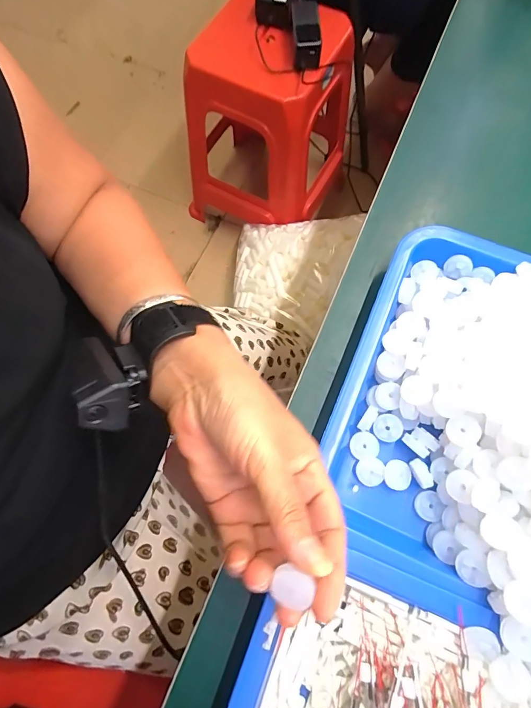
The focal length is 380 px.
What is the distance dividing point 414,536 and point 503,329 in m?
0.163

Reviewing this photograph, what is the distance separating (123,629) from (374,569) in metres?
0.313

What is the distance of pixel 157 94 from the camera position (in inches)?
61.05

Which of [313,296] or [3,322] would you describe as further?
[313,296]

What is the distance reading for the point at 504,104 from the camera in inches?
17.11

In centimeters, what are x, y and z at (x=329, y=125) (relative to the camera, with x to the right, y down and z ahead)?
(20.8, -74.7, 123.0)

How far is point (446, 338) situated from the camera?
29.3 cm

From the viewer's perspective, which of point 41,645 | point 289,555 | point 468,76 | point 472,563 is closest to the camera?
point 289,555

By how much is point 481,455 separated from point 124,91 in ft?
6.521

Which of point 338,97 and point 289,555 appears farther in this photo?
point 338,97

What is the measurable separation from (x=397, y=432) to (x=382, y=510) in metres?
0.058

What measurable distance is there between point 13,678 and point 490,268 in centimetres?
73.2

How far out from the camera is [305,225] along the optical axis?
0.998 metres

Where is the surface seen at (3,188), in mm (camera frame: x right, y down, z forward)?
(-162, -103, 227)

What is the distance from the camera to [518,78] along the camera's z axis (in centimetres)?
43.2

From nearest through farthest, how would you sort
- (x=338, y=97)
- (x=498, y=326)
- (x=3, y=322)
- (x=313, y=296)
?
(x=3, y=322) < (x=498, y=326) < (x=313, y=296) < (x=338, y=97)

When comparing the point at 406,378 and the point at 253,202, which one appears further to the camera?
the point at 253,202

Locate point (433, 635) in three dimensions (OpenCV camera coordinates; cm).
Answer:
(10.5, 17.6, 24.0)

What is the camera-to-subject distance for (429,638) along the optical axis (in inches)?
9.43

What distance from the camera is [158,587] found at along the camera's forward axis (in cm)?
42.2

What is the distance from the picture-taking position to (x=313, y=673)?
24.6 centimetres

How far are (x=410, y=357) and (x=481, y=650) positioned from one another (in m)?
0.184

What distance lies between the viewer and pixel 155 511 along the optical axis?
467 millimetres
